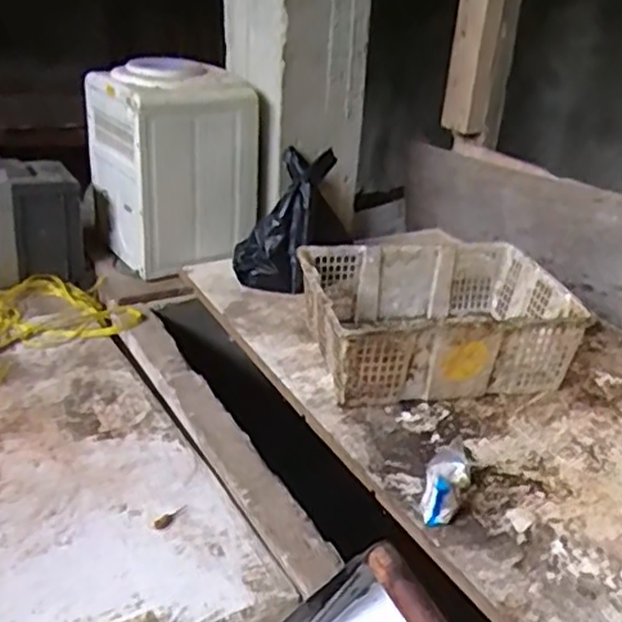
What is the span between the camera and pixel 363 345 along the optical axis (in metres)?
1.18

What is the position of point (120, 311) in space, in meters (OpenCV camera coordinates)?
(-0.411, 0.001, 1.559)

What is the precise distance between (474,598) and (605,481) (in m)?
0.35

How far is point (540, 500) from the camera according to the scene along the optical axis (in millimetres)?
1064

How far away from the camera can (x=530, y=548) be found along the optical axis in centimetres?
97.9

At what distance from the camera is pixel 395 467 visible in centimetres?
111.2

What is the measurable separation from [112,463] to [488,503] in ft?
1.90

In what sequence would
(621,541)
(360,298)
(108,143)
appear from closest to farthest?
(621,541) < (360,298) < (108,143)

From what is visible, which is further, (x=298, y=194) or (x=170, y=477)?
(x=298, y=194)

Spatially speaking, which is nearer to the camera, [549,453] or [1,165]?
[549,453]

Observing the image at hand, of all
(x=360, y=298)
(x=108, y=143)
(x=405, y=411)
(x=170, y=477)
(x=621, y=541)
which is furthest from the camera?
(x=108, y=143)

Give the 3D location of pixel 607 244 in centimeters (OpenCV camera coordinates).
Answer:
(65.2, -14.6, 158.1)

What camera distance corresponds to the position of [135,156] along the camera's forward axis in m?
1.56

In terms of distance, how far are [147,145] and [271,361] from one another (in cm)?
57.2

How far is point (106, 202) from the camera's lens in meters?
1.79

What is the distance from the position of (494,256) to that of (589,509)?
2.111 feet

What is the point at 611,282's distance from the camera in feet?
5.25

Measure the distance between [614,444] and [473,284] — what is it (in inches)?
19.10

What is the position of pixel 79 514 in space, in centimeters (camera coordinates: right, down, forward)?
(-32.7, 28.8, 102.4)

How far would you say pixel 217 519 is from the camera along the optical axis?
1033mm

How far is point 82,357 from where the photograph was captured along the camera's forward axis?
1393mm

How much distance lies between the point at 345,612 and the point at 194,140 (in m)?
1.26

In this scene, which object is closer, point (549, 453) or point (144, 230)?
point (549, 453)
